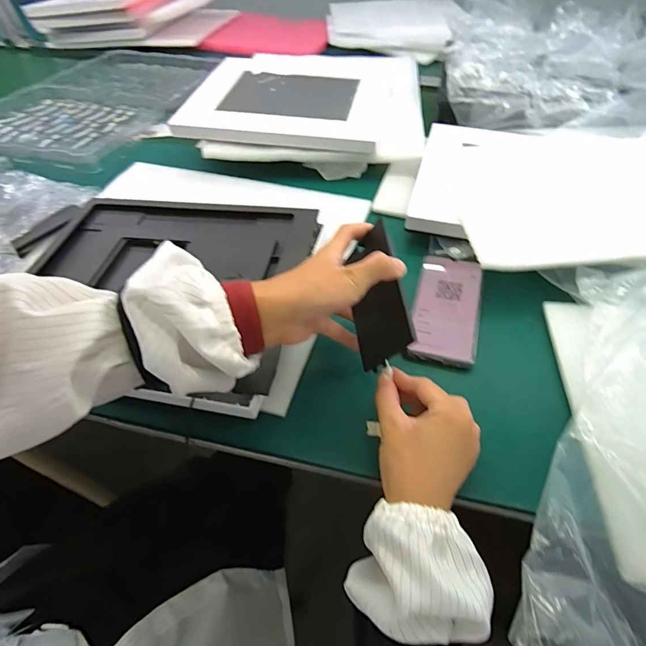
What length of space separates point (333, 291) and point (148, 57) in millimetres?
1002

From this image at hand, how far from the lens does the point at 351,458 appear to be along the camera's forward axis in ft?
1.096

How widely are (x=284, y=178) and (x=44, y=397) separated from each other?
45.9 centimetres

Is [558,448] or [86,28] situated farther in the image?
[86,28]

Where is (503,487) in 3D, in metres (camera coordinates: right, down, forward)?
(0.148, 0.132, 0.305)

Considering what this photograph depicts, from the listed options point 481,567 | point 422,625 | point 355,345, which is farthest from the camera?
point 355,345

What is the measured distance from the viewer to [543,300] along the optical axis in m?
0.404

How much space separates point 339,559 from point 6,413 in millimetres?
969

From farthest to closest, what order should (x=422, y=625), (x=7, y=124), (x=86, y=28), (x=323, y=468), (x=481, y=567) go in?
1. (x=86, y=28)
2. (x=7, y=124)
3. (x=323, y=468)
4. (x=481, y=567)
5. (x=422, y=625)

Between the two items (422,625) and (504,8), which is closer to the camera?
(422,625)

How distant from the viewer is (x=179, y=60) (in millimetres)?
944

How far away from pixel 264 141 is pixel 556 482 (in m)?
0.547

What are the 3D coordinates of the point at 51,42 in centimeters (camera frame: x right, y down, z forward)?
(-66.6, -70.6, 105.7)

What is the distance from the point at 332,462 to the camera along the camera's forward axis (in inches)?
13.16

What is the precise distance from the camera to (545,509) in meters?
0.246

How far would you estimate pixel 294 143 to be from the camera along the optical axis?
22.51 inches

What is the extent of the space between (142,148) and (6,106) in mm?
323

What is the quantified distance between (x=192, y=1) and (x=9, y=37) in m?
0.497

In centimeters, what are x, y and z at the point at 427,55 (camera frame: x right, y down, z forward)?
(25.9, -64.4, 89.7)

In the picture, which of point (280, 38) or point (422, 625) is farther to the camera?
point (280, 38)

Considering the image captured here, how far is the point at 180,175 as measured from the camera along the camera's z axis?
62.6 centimetres

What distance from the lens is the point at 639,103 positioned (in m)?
0.526

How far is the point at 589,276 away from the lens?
1.288ft
